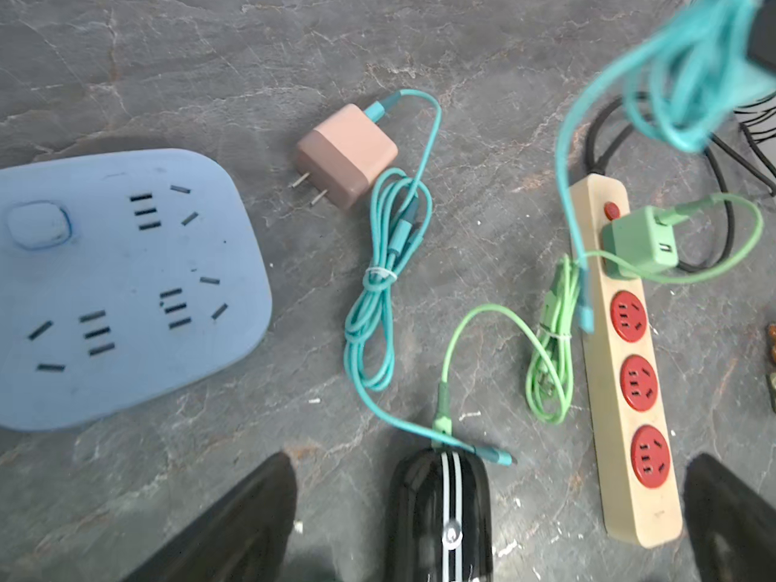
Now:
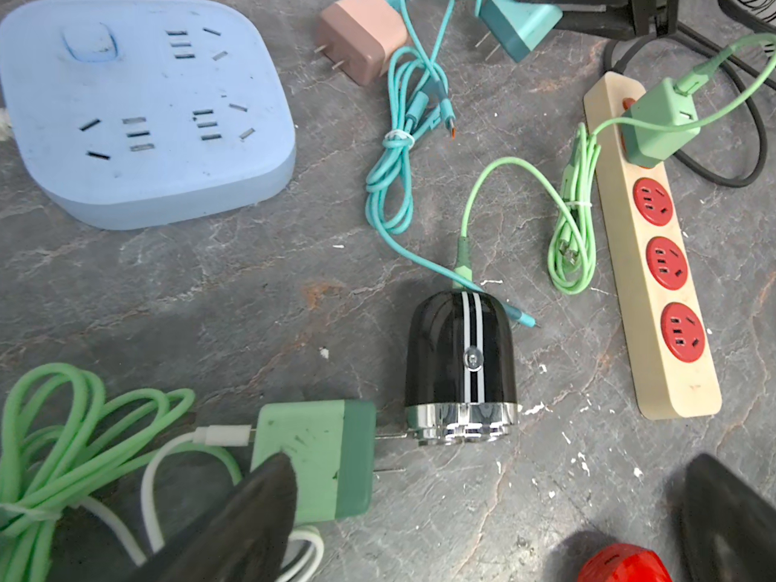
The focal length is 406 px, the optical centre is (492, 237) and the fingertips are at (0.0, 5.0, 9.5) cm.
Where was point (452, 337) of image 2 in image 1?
[432, 514]
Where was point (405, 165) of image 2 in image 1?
[387, 308]
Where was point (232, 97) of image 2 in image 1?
[203, 269]
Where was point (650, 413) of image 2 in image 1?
[616, 535]
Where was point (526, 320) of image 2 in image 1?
[504, 461]
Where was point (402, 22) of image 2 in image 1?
[387, 143]
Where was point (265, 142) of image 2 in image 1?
[240, 321]
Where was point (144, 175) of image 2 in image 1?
[104, 384]
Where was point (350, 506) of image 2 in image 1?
out of view
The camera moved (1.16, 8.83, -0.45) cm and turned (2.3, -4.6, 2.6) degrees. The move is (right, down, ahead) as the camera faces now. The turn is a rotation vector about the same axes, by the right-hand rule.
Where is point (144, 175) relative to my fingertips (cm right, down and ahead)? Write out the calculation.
Match in image 1: (104, 384)
Lens distortion: small
Corrected for the turn = (104, 384) rotated by (-2.3, 4.6, -2.6) degrees = (164, 408)
Shift in y = 408 - 175 = 233 px
Pixels from centre = 408 - 237 = 171 px
Depth = (focal length · move down - pixels from centre · move ahead) / shift = (406 · 8.83 - 171 · (-0.45)) / 233 = (3584.98 - (-76.95)) / 233 = 3661.93 / 233 = 15.7 cm
Right of the camera ≈ -13.5 cm
Down from the camera ≈ -2.2 cm
From the fingertips = (right, down, depth) - fingertips = (-13.5, -2.2, 15.7) - (0.0, 5.0, 9.5) = (-13.5, -7.2, 6.2) cm
Between the fingers? no
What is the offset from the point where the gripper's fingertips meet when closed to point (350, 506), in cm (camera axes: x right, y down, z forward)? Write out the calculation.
Match in image 1: out of view, so can't triangulate
Depth by eye ≈ 16.0 cm
Right of the camera ≈ -5.6 cm
Down from the camera ≈ 9.9 cm
From the fingertips = (right, down, depth) - fingertips = (-5.6, 9.9, 16.0) - (0.0, 5.0, 9.5) = (-5.6, 4.9, 6.5) cm
Between the fingers? no
